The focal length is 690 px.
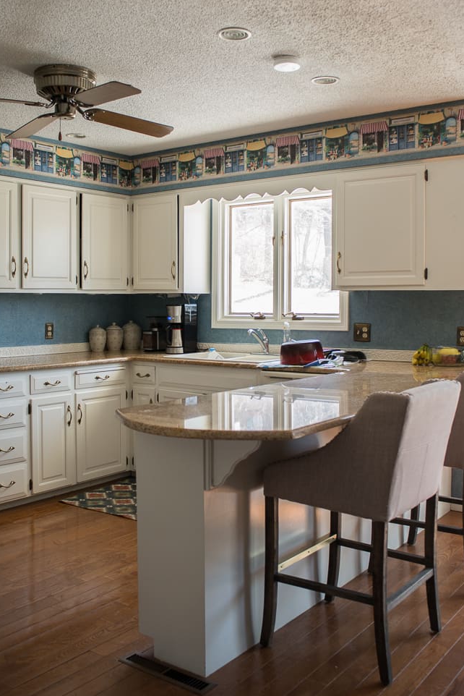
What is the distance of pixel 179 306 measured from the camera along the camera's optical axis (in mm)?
5351

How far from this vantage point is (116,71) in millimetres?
3454

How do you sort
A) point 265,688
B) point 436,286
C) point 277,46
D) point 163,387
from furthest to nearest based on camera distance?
1. point 163,387
2. point 436,286
3. point 277,46
4. point 265,688

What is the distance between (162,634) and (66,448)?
2.37 metres

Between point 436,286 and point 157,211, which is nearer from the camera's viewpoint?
point 436,286

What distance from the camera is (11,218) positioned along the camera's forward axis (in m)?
4.55

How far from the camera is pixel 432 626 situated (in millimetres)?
2655

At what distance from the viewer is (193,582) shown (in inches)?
90.9

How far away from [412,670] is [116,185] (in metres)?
4.14

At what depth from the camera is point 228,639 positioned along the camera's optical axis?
2.41 m

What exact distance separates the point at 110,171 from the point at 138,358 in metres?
1.54

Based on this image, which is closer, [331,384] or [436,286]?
[331,384]

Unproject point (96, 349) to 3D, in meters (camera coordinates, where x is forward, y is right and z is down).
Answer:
(5.43, -1.07, 0.01)

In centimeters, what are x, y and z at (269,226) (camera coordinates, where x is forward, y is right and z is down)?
(514, 28, -91)

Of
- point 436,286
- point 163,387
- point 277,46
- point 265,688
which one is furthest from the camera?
point 163,387

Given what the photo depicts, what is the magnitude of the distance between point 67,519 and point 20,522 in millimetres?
268

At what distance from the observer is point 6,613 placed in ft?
9.32

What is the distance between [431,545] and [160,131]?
228 centimetres

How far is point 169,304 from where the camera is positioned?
5.64 m

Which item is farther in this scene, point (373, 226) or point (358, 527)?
point (373, 226)

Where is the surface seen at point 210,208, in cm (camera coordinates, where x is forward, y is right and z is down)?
(541, -17, -111)

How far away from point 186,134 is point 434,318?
2.15 m

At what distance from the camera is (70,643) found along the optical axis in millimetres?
2588
